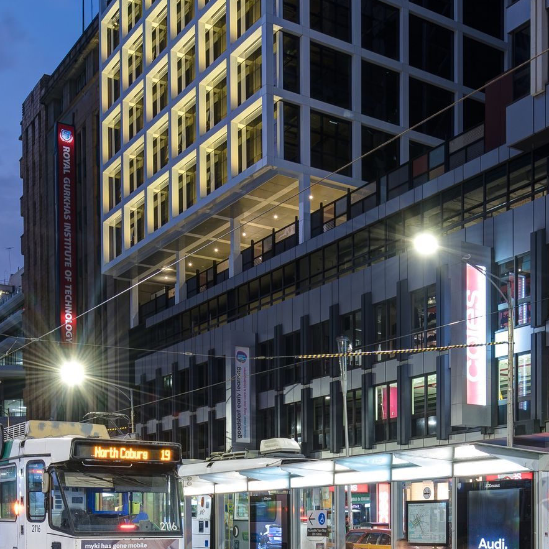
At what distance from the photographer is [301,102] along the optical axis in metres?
57.5

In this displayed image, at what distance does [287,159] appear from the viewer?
57.1 m

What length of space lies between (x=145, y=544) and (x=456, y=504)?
7.15m

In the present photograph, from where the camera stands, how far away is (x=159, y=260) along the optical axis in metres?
75.0

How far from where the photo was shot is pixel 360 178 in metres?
59.8

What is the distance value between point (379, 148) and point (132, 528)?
37.0 meters

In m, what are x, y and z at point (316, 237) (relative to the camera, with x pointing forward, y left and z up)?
(56.22, -1.91, 1.67)

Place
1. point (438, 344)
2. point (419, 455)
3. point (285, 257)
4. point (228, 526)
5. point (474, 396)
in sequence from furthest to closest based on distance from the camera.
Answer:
point (285, 257) > point (438, 344) > point (474, 396) > point (228, 526) > point (419, 455)

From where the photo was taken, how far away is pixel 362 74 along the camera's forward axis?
198 ft

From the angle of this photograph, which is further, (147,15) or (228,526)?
(147,15)

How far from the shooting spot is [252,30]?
190ft

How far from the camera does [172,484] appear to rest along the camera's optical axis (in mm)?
24722

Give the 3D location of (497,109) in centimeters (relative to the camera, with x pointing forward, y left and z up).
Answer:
(4456, -810, 597)

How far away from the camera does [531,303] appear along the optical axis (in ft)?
132

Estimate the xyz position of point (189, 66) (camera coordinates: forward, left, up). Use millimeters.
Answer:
(66115, 4553, 11164)

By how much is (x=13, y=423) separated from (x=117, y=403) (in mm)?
55577

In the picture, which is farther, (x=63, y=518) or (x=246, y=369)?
(x=246, y=369)

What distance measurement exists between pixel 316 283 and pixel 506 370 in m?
16.4

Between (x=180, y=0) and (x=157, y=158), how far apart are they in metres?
9.39

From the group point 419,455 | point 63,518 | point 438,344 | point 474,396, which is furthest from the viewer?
point 438,344

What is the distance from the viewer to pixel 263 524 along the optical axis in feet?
80.3

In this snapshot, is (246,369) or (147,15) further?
(147,15)

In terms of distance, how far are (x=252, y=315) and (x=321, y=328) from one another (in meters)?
6.89
